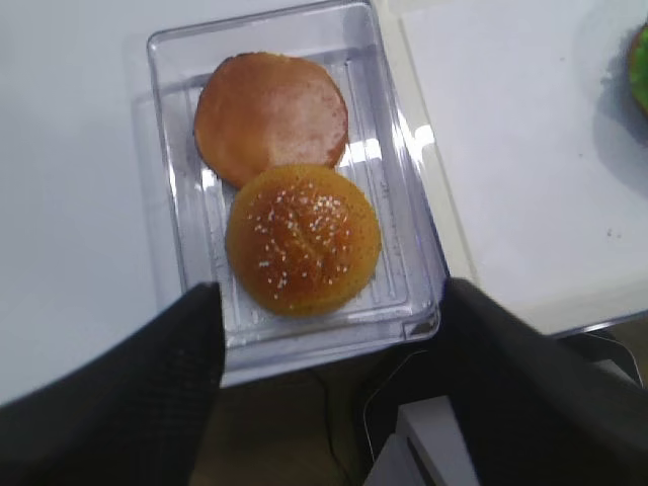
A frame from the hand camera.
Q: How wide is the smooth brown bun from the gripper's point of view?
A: 0.093 m
